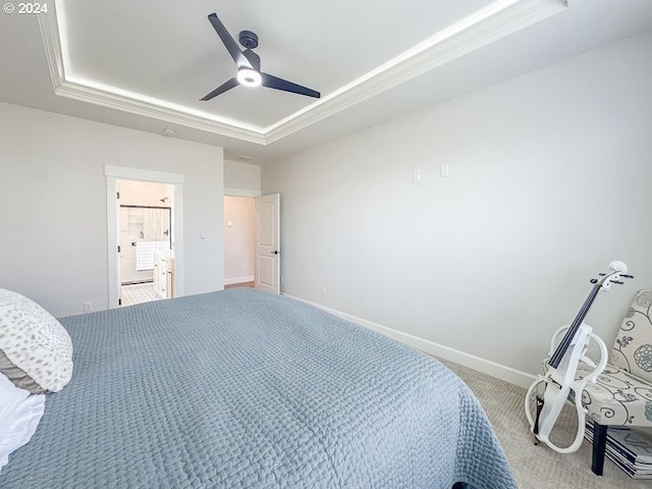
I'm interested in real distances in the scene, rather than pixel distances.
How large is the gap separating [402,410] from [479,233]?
6.72 ft

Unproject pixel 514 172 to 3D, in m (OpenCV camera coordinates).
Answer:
(1.57, -0.60, 2.28)

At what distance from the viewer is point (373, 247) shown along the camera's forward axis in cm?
343

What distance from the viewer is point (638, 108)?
5.88 ft

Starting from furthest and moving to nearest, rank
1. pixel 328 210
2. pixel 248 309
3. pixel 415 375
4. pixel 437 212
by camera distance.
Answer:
1. pixel 328 210
2. pixel 437 212
3. pixel 248 309
4. pixel 415 375

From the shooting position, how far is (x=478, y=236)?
99.0 inches

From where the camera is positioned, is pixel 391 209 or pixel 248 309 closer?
pixel 248 309

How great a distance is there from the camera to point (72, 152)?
313 centimetres

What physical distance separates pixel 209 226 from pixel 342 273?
6.99ft

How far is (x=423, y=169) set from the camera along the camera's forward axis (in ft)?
9.44

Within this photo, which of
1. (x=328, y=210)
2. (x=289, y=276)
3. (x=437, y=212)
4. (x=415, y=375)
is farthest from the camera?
(x=289, y=276)

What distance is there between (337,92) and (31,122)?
10.7ft

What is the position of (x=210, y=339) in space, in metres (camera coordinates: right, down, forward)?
(-0.60, 0.49, 1.43)

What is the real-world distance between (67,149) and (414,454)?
426cm

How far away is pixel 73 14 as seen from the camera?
6.08 ft

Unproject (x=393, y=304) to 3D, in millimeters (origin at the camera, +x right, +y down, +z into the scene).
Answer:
(797, 701, 3242)

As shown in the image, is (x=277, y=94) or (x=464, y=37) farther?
(x=277, y=94)

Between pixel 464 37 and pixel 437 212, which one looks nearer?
pixel 464 37

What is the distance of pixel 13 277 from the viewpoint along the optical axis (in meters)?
2.86

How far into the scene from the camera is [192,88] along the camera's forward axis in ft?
9.21

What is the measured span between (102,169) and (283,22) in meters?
2.84

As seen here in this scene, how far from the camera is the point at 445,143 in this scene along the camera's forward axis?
106 inches

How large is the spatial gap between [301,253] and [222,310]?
8.85ft
